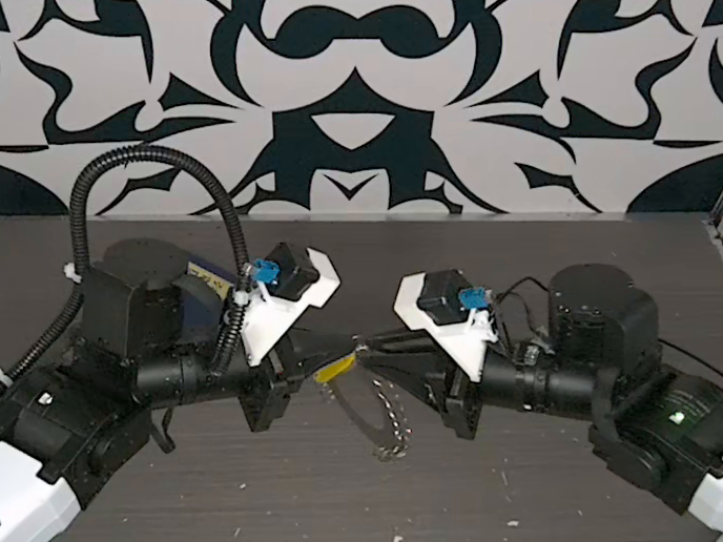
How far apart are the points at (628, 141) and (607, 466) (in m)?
0.761
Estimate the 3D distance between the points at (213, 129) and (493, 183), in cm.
43.7
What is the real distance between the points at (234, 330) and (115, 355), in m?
0.081
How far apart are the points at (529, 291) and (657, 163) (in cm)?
73.3
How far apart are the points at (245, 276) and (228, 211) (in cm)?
4.6
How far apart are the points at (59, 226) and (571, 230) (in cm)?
81.5
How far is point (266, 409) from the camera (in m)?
0.590
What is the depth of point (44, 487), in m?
0.472
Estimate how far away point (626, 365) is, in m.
0.532
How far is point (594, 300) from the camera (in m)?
0.528
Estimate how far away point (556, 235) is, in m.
1.248
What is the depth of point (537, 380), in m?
0.589
